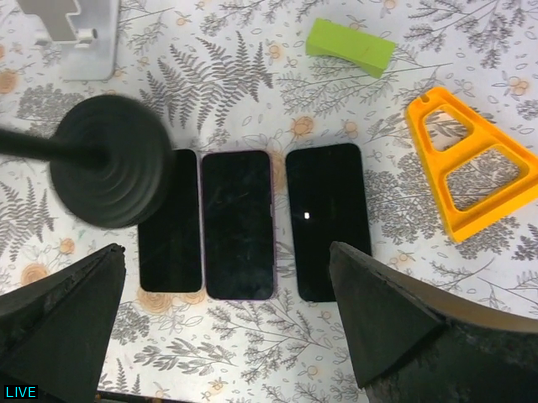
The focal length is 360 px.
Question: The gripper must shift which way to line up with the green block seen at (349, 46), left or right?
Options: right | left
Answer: right

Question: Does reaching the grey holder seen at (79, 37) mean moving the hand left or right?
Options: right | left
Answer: left

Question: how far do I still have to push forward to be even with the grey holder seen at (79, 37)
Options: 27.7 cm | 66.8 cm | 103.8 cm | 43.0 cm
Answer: 27.7 cm

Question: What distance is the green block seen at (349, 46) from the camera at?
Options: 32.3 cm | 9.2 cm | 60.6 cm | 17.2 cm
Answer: 32.3 cm

